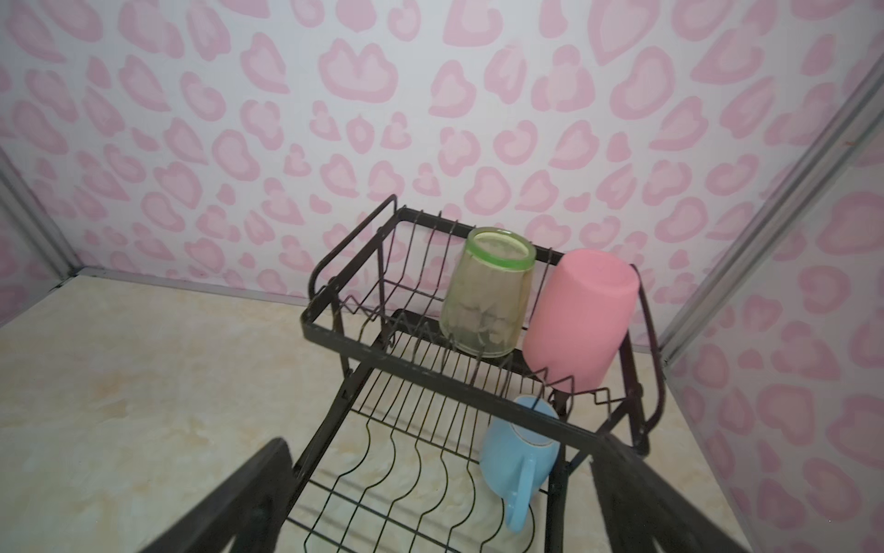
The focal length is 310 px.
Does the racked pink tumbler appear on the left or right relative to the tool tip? Right.
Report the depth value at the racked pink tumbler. Estimated at 23.4 centimeters.
